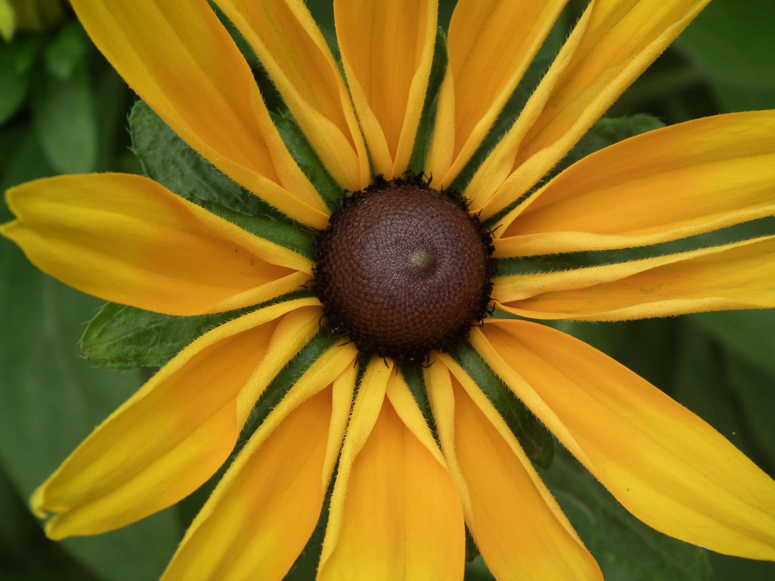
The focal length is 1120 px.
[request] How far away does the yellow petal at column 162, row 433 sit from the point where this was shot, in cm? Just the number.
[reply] 10.5
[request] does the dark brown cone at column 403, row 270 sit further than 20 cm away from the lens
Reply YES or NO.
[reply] NO
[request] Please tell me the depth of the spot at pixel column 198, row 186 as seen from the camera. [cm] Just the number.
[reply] 12.1
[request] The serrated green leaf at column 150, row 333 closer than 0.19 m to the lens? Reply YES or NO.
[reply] YES
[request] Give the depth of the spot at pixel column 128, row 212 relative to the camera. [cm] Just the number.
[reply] 10.4
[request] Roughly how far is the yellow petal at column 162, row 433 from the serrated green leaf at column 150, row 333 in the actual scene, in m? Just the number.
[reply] 0.013
